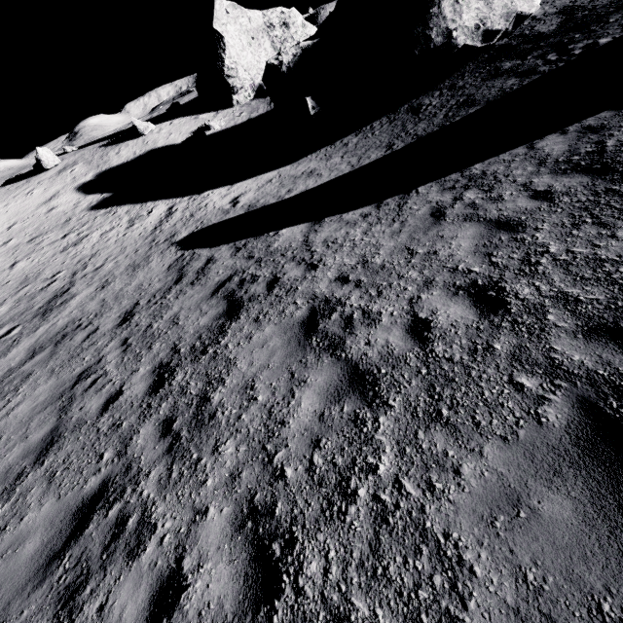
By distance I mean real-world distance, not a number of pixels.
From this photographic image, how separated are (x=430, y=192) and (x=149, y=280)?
31.5 feet

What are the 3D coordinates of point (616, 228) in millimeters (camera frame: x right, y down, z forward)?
(4370, -1192, 4461)

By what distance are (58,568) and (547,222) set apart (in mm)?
8388

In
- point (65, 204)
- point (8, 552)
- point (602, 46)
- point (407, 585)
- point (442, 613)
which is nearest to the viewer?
point (442, 613)

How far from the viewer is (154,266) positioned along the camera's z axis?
12125 mm

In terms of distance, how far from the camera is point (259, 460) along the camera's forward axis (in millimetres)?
3742

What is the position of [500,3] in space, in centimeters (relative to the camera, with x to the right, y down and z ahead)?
(914, -1487, 1503)

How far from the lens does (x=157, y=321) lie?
27.1ft

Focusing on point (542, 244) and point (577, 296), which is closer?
point (577, 296)

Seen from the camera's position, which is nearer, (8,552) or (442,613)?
(442,613)

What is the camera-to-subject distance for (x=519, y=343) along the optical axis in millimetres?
3619

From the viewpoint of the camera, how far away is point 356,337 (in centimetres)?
486

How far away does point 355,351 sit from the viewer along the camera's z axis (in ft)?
15.1

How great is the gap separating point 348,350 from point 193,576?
122 inches

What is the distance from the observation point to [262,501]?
333cm

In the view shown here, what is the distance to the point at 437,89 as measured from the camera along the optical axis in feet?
53.5

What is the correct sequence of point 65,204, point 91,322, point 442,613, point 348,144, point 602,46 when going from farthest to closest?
point 65,204 → point 348,144 → point 602,46 → point 91,322 → point 442,613

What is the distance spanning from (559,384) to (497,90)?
14.1m

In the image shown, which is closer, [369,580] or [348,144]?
[369,580]

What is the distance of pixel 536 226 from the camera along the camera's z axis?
5.29 meters

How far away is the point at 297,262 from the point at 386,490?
6.02 meters

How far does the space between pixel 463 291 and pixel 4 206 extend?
34154mm

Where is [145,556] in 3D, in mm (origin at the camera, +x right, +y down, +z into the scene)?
(-1777, 2622, 3336)
